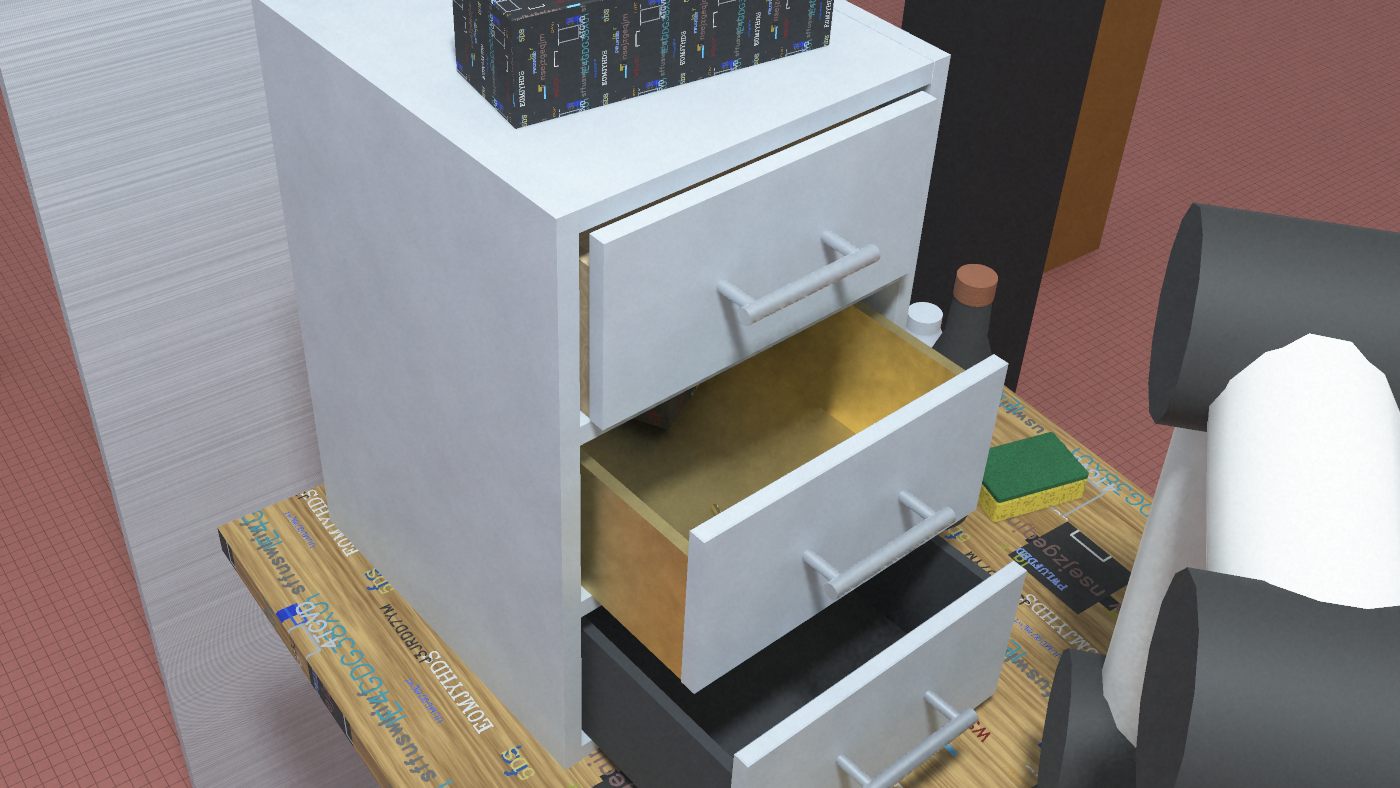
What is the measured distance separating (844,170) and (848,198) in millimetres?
23

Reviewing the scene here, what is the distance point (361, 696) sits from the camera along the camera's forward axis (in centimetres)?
109.5

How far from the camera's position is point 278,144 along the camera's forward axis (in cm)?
100.1

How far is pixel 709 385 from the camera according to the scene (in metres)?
1.12

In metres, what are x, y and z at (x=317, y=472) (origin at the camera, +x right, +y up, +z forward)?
(-0.414, -0.085, 1.673)

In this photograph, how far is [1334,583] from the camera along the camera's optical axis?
24.26 inches

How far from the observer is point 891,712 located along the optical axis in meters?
0.99

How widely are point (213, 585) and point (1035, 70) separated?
4.468 ft

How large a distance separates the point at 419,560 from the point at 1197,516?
565mm

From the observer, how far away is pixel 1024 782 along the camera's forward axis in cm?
106.4

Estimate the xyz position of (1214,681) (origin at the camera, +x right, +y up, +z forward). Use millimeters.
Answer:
(194, -108, 582)

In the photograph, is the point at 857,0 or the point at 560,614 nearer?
the point at 560,614

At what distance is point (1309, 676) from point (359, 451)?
0.72 meters

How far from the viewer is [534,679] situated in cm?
103.1

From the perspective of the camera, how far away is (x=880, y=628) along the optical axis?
1144 mm

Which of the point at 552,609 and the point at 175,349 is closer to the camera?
the point at 552,609

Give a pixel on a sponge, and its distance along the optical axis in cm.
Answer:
(1030, 477), 126.1 cm

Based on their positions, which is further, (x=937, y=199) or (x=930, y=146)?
(x=937, y=199)
